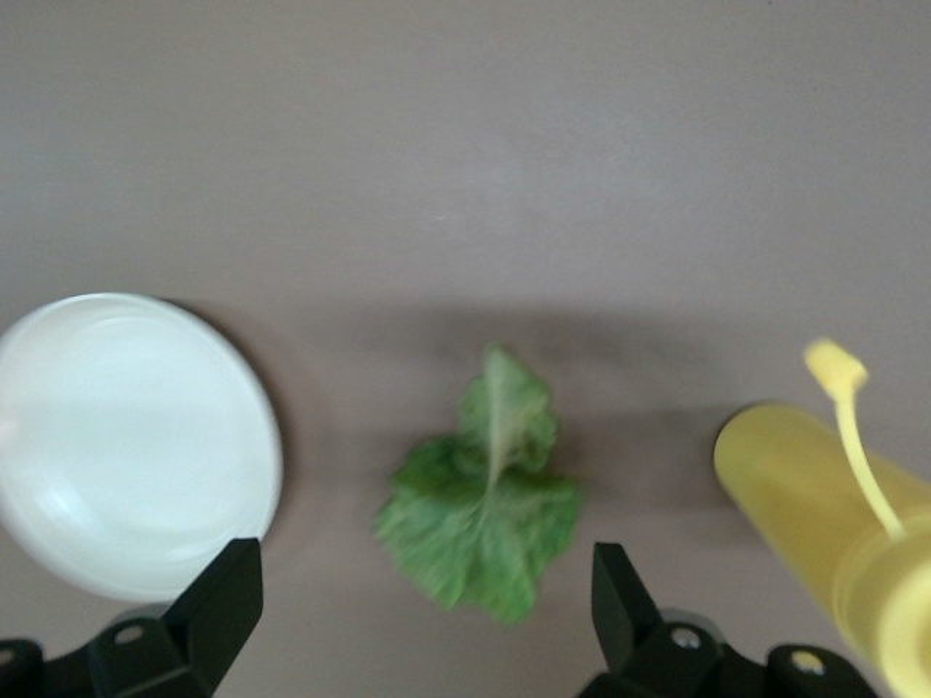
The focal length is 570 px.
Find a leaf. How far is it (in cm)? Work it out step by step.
Pixel: (473, 522)
Edge pixels: (425, 591), (555, 419)
Size in the image = sqrt((555 - 425)^2 + (591 - 419)^2) = 216 px
Physical size: about 13.6 cm
Distance from the camera = focal length * physical size / size in the image = 570 * 13.6 / 216 = 35.9 cm
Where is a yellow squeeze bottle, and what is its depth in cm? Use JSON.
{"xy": [838, 509], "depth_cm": 21.3}
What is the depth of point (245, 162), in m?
0.332
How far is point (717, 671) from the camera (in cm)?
9.7
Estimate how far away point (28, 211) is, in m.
0.352
